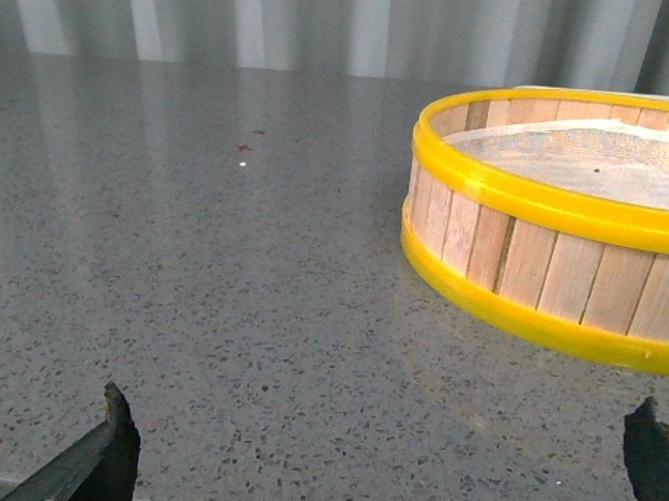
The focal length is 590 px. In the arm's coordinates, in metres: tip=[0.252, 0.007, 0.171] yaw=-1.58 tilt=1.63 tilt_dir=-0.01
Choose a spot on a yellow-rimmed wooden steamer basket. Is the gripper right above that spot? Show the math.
Yellow-rimmed wooden steamer basket: at (650, 287)
Spot straight below the gripper: below the picture
Gap right in the picture ~ 0.116 m
Gap up in the picture ~ 0.118 m
Picture right, in the arm's axes = (cos(yaw), sin(yaw)) = (cos(-1.58), sin(-1.58)) = (-0.009, -1.000)
Picture up, in the arm's axes = (-sin(yaw), cos(yaw)) = (1.000, -0.009)
Move = gap right * picture right + gap up * picture up = 0.116 * (-0.009, -1.000) + 0.118 * (1.000, -0.009) = (0.117, -0.117) m
Goal = tip + move = (0.252, 0.007) + (0.117, -0.117) = (0.369, -0.110) m
Length of the move = sqrt(0.117**2 + (-0.117)**2) = 0.165 m
Lined up (within 0.02 m)? 0.165 >= 0.02, so no
